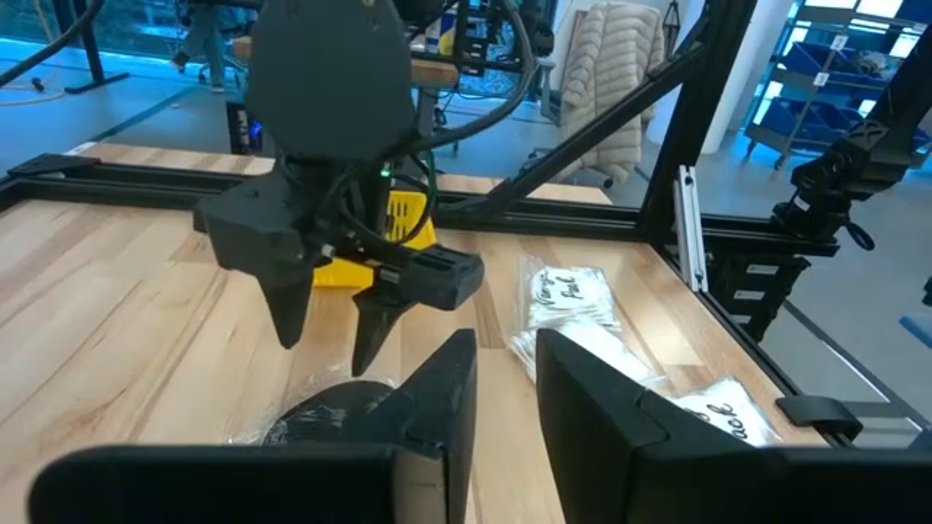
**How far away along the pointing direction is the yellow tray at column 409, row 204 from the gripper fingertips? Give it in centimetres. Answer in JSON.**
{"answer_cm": 39}

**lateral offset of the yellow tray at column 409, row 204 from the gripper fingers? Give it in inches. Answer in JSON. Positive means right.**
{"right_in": -3}

